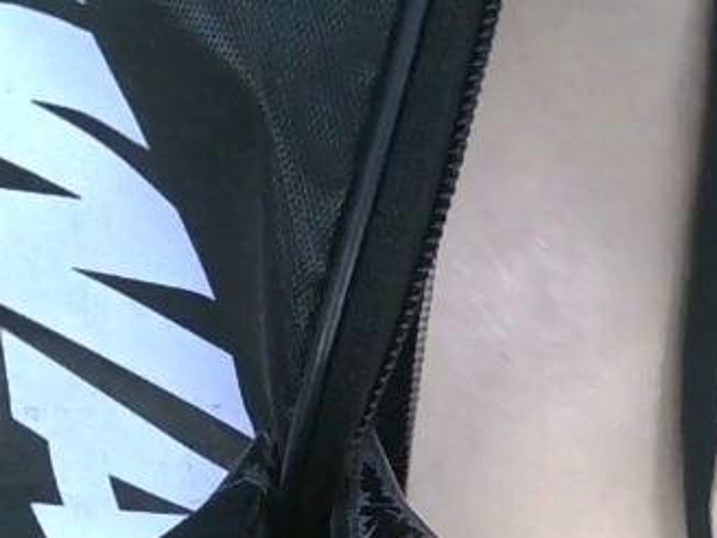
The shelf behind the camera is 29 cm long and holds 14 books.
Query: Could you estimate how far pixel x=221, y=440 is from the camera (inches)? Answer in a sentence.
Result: The depth is 9.5 in.
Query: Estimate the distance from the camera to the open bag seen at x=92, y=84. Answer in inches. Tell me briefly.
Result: Somewhere near 8.5 in.
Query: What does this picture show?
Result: It shows a close-up of black fabric with a zipper edge and a jagged pale design, next to a plain beige surface.
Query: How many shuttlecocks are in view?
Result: There are no shuttlecocks in view.
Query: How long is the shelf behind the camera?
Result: The shelf behind the camera is 29 cm long.
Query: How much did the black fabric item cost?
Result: Can't tell from the photo.
